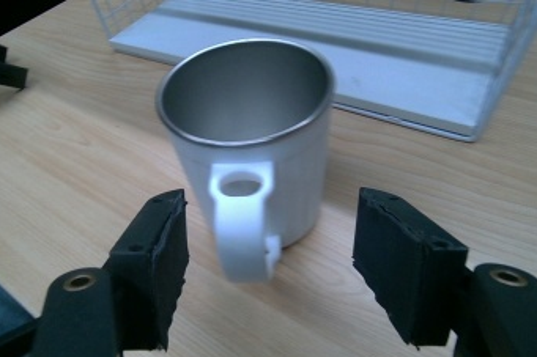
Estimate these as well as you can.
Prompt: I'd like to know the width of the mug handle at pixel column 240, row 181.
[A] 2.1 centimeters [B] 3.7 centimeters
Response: A

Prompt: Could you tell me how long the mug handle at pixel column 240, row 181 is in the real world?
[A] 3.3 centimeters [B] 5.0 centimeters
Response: B

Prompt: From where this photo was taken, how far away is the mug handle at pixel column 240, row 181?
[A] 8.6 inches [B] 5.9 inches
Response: B

